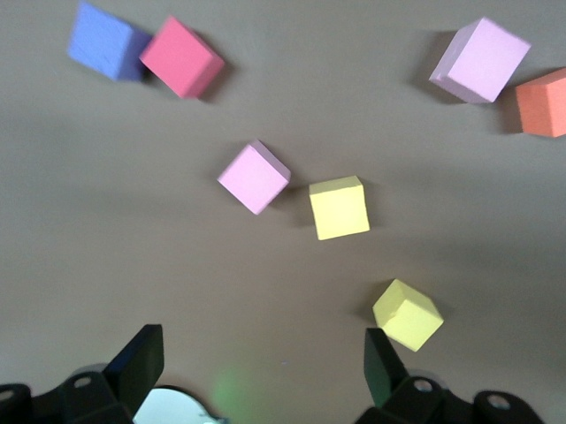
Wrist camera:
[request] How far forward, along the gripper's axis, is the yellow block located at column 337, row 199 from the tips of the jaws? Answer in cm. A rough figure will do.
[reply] 25 centimeters
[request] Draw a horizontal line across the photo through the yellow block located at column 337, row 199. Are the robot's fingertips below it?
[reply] yes
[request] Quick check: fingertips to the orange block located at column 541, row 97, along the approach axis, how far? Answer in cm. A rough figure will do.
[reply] 22 centimeters
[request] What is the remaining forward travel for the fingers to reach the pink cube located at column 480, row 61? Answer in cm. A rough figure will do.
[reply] 21 centimeters
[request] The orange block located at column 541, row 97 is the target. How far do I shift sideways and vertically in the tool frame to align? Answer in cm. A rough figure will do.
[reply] right 29 centimeters, up 17 centimeters
